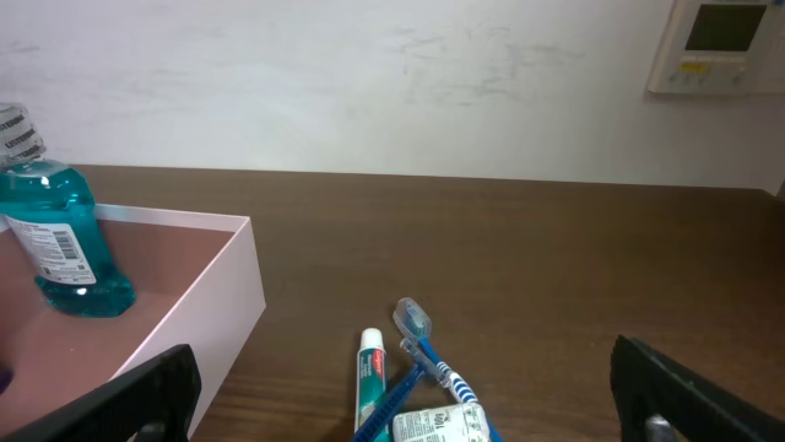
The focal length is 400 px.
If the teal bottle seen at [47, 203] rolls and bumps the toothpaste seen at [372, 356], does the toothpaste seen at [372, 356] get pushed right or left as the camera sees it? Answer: right
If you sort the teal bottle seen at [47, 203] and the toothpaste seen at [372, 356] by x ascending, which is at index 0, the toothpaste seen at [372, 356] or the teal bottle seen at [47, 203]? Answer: the teal bottle
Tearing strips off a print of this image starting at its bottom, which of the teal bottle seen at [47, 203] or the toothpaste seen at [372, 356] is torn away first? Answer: the toothpaste
